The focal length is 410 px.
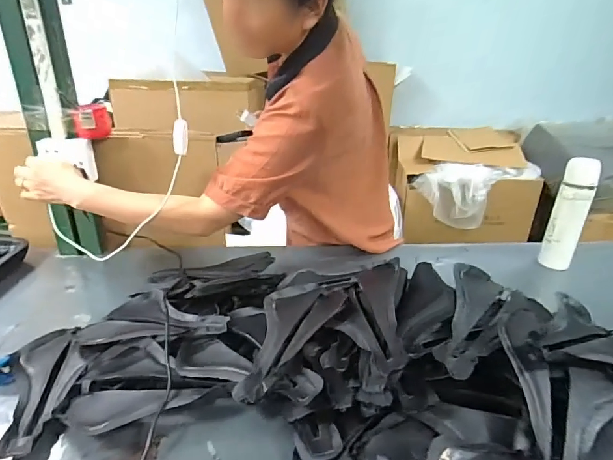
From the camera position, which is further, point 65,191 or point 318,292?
point 65,191

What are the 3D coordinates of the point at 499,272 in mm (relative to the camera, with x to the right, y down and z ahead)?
(512, 113, 1089)

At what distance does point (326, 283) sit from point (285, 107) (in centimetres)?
30.5

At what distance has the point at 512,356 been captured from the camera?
0.486 metres

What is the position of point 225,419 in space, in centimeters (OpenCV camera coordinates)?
(-11.1, 26.0, 56.3)

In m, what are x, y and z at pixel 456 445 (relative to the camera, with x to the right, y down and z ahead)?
(0.164, 0.236, 0.450)

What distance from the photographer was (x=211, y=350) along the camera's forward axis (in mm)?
607

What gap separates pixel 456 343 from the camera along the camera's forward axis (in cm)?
51.9

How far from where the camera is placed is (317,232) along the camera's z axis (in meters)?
0.992

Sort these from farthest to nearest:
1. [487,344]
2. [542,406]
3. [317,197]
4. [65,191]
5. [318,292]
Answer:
[317,197]
[65,191]
[318,292]
[487,344]
[542,406]

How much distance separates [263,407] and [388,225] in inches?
22.79

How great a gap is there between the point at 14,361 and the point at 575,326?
0.807 meters

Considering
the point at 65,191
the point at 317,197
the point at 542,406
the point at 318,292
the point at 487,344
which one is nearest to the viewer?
the point at 542,406

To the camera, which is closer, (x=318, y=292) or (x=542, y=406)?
(x=542, y=406)

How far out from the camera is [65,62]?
0.805 meters

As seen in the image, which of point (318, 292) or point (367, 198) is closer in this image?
point (318, 292)

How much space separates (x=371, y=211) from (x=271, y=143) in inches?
14.28

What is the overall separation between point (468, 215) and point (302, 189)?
2147 millimetres

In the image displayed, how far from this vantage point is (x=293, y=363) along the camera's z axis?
0.554 m

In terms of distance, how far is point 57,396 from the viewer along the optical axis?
1.857 feet

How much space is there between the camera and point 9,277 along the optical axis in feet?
2.775

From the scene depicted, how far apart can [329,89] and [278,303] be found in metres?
0.370

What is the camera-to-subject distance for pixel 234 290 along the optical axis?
2.503 feet
